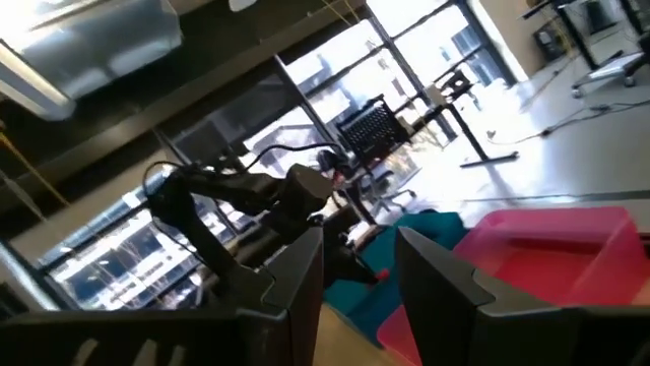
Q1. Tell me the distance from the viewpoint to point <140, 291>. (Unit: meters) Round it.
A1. 3.2 m.

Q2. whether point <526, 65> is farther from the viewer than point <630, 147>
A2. Yes.

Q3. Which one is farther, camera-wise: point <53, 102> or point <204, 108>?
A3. Point <204, 108>.

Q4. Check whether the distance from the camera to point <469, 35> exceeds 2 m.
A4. Yes.

